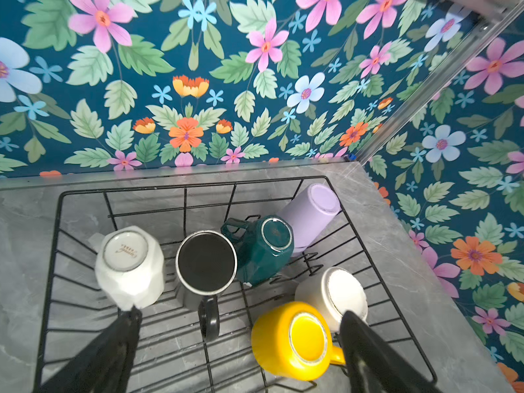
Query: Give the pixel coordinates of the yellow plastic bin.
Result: I can't see the yellow plastic bin here.
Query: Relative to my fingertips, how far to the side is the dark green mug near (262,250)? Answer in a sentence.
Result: I'd say 3.3 centimetres to the right.
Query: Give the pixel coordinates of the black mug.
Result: (205,264)
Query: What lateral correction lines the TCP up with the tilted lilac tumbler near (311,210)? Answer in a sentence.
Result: My estimate is 11.4 centimetres to the right.
